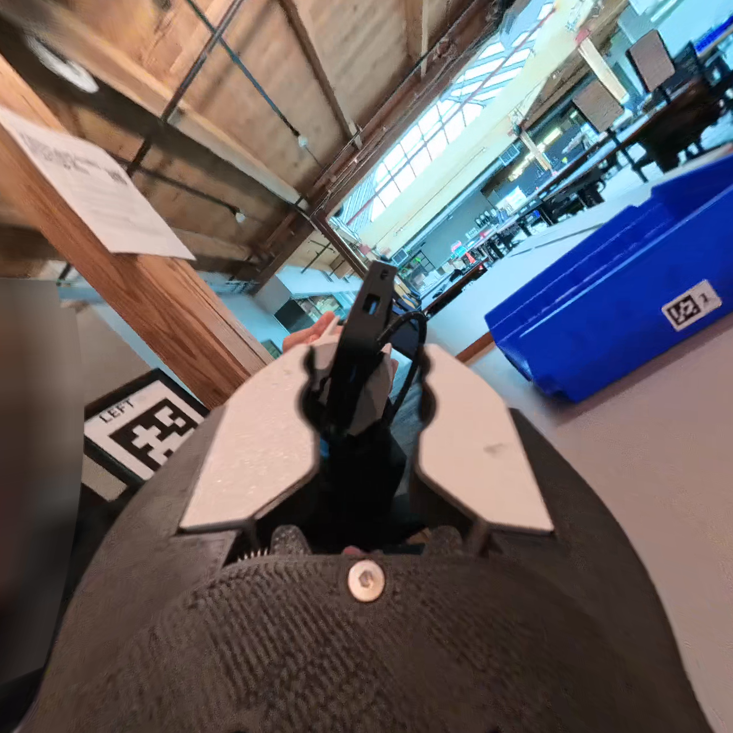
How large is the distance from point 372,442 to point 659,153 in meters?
3.73

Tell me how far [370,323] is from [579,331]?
29.0cm

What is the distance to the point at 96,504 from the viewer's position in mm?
406

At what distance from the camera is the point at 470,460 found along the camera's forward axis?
0.07 meters

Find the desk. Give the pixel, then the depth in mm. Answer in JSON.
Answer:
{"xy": [634, 436], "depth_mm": 256}

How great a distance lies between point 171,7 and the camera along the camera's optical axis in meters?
2.08

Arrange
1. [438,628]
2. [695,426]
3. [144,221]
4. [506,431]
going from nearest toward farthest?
[438,628] → [506,431] → [695,426] → [144,221]

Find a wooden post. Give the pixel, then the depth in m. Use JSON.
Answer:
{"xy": [150, 301], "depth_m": 0.798}

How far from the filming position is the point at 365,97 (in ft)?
13.97

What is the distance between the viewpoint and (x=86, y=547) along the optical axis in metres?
0.32

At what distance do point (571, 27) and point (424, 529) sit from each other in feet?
24.81

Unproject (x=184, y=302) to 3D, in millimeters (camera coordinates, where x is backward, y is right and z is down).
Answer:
(-811, -478, -170)

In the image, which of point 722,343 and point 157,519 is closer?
point 157,519

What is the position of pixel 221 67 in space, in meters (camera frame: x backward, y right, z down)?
(-2.624, -1.233, -2.549)

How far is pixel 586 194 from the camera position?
336.4cm

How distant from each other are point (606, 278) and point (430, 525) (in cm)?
32.3

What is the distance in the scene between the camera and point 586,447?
283 millimetres

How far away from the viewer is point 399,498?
1.502 feet

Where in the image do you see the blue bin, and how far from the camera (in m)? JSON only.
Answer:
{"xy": [619, 301], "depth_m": 0.296}

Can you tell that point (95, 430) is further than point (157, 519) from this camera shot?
Yes
